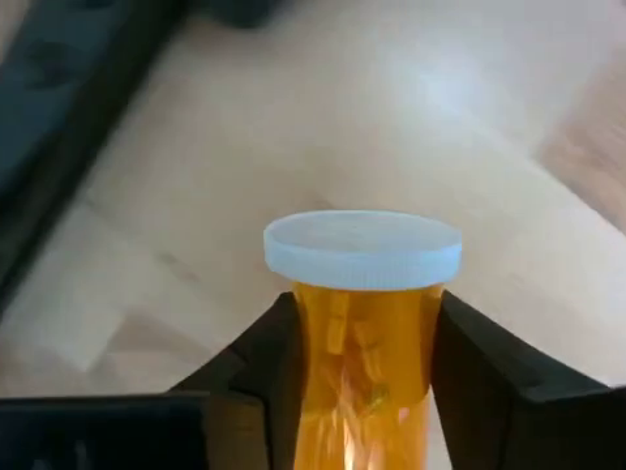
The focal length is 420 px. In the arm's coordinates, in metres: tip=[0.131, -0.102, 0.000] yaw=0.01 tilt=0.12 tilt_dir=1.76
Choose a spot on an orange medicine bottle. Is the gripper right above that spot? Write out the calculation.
Orange medicine bottle: at (357, 353)
Where the gripper would land: (358, 312)
Gap right in the picture ≈ -0.001 m
Gap up in the picture ≈ 0.000 m
Picture right, in the arm's axes = (cos(yaw), sin(yaw)) = (cos(0.01), sin(0.01)) = (1.000, 0.010)
Picture up, in the arm's axes = (-sin(yaw), cos(yaw)) = (-0.010, 1.000)
Move = gap right × picture right + gap up × picture up = -0.001 × (1.000, 0.010) + 0.000 × (-0.010, 1.000) = (-0.001, 0.000) m
New position = tip + move = (0.131, -0.102) + (-0.001, 0.000) = (0.130, -0.102) m
Length of the move = √((-0.001)² + 0.000²) = 0.001 m
Lined up (within 0.02 m)? 0.001 < 0.02, so yes
